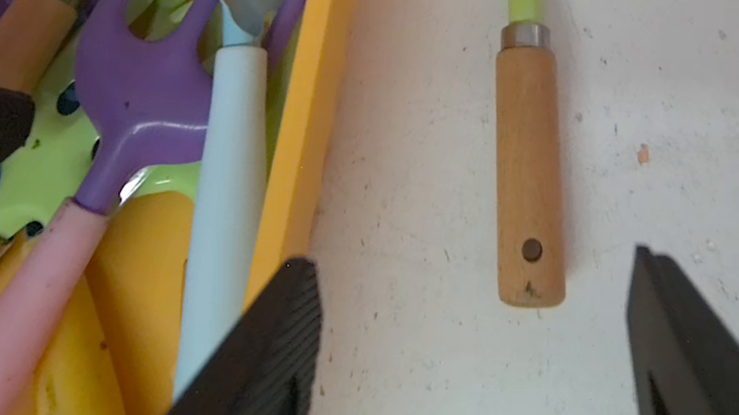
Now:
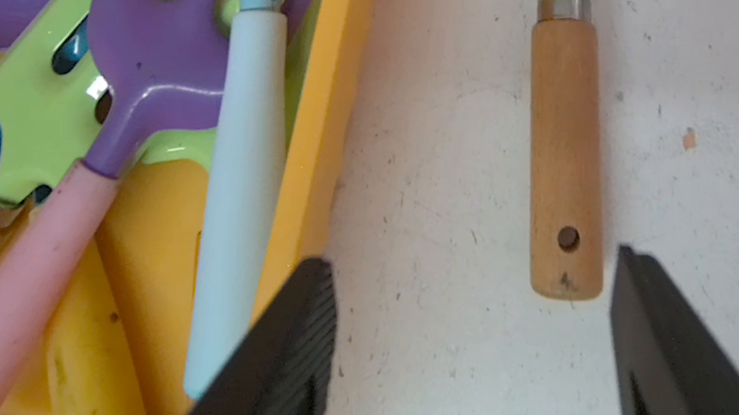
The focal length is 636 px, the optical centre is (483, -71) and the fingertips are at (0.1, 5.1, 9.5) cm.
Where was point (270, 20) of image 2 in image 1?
[251, 55]
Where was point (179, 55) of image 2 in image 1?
[166, 92]
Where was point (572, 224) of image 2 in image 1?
[535, 236]
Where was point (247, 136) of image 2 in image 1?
[230, 165]
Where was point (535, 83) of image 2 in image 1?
[500, 107]
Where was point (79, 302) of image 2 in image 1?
[70, 331]
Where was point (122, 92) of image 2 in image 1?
[111, 130]
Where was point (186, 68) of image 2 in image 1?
[173, 105]
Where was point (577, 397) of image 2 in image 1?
[545, 402]
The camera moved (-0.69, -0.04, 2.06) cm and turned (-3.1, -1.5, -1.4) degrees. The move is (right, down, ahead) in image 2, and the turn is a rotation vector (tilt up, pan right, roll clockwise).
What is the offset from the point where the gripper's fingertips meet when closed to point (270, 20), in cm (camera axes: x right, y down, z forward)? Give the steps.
In image 1: (251, 55)
Lens distortion: small
Without the rotation = (251, 55) rotated by (3.1, 1.5, 1.4) degrees = (269, 13)
Disparity in y = 13 - 20 = -7 px, too small to triangulate
Depth by eye ≈ 21.6 cm
Right of the camera ≈ -7.2 cm
Down from the camera ≈ 2.9 cm
From the fingertips = (right, down, depth) - fingertips = (-7.2, 2.9, 21.6) - (0.1, 5.1, 9.5) = (-7.3, -2.2, 12.1) cm
Would closing now pinch that exact spot? no
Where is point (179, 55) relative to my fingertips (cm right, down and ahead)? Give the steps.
In image 1: (166, 92)
Lens distortion: small
Without the rotation = (166, 92) rotated by (3.1, 1.5, 1.4) degrees = (187, 47)
Disparity in x = 187 - 179 = 8 px, too small to triangulate
Depth by eye ≈ 22.5 cm
Right of the camera ≈ -10.7 cm
Down from the camera ≈ 4.1 cm
From the fingertips = (right, down, depth) - fingertips = (-10.7, 4.1, 22.5) - (0.1, 5.1, 9.5) = (-10.8, -1.0, 13.0) cm
Would closing now pinch that exact spot? no
